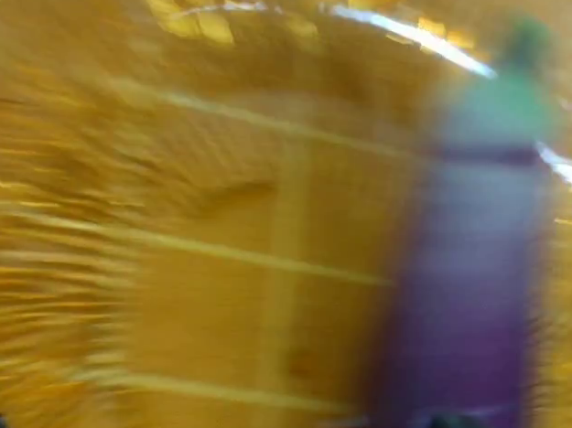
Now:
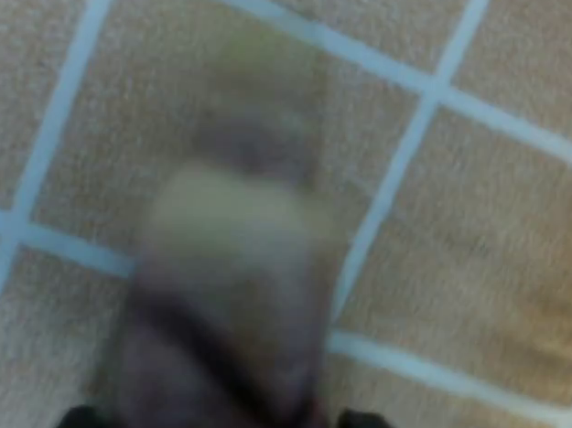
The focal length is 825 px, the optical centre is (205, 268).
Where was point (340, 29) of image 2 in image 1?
out of view
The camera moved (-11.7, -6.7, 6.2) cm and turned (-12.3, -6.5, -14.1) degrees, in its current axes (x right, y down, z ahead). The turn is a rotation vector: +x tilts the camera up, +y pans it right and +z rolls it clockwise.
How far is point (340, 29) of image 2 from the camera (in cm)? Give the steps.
In image 1: out of view, so can't triangulate
Estimated depth: about 11.9 cm
